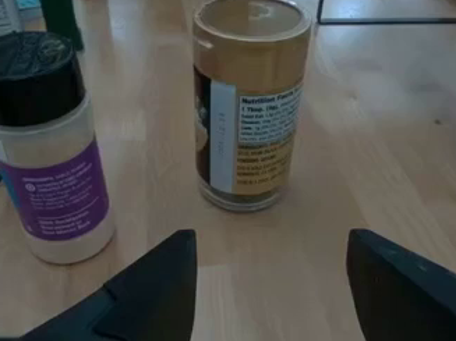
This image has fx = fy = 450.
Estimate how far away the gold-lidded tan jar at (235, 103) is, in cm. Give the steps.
Actual size: about 5.4 cm
Endpoints: (195, 103), (299, 103)
Apparent size = 299 - 195 = 104 px
Depth = focal length * actual size / apparent size = 450 * 5.4 / 104 = 23.4 cm
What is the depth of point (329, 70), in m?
0.414
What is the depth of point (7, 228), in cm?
26.0
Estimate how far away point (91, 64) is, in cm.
40.8
